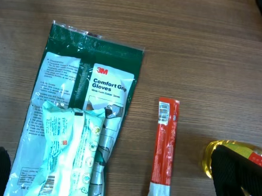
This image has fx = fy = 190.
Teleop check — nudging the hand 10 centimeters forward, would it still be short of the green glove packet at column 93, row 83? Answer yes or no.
yes
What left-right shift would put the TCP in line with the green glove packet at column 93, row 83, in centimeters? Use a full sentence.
The off-center distance of the green glove packet at column 93, row 83 from the gripper centerline is 2.4 centimeters left.
